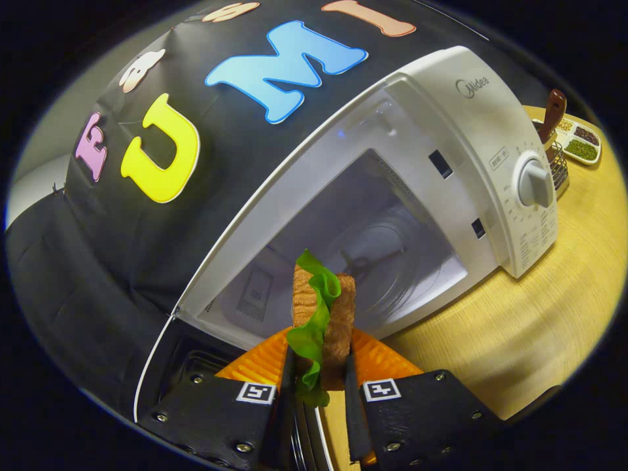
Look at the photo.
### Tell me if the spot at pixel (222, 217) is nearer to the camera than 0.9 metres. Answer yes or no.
Yes.

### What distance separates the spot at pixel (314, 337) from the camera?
It's roughly 0.097 metres from the lens.

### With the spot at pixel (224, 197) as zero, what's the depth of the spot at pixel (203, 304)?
Something like -0.323 metres.

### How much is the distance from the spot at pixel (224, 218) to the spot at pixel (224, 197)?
Just about 0.064 metres.

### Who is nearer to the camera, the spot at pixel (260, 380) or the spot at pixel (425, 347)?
The spot at pixel (260, 380) is closer.

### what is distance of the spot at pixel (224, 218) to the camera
0.515 metres, roughly.

